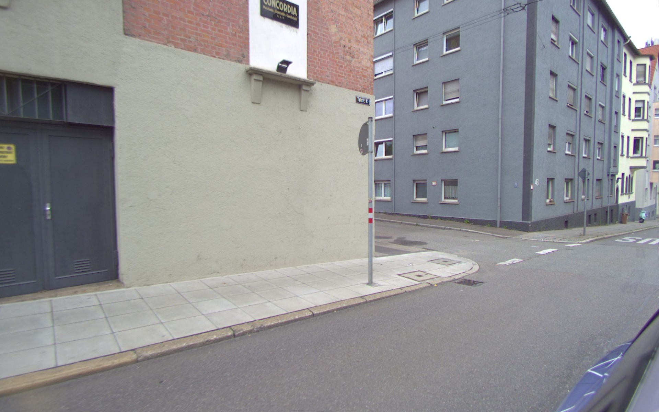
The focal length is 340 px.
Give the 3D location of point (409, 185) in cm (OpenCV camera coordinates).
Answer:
(525, -99, 2113)

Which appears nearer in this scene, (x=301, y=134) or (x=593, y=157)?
(x=301, y=134)

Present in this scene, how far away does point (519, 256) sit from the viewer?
9.71 metres

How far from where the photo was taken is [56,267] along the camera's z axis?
483 centimetres

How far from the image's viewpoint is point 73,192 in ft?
16.3

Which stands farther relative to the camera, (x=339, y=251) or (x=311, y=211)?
(x=339, y=251)

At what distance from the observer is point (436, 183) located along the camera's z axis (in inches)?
776

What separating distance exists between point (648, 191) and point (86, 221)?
166 feet

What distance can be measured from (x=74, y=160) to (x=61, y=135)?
36 cm

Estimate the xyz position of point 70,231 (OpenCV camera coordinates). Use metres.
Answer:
(-3.69, 0.40, 4.93)

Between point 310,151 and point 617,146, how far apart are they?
1175 inches

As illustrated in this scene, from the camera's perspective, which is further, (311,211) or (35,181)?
(311,211)

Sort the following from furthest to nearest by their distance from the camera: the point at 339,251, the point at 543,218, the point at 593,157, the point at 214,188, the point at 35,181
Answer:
the point at 593,157
the point at 543,218
the point at 339,251
the point at 214,188
the point at 35,181

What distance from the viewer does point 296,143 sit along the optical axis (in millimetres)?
7139

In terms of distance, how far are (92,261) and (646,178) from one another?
165 feet

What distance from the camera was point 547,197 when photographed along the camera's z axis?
17110 mm

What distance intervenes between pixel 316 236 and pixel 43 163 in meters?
4.85

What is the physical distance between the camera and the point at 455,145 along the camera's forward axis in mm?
18992

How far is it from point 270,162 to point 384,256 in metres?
3.99

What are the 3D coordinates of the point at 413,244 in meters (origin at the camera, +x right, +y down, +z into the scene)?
(3.13, 1.45, 12.02)

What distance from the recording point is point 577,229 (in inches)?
732

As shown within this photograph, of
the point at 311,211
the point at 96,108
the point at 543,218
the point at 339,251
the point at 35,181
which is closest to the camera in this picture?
the point at 35,181

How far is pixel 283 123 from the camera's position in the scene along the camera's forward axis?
695 centimetres
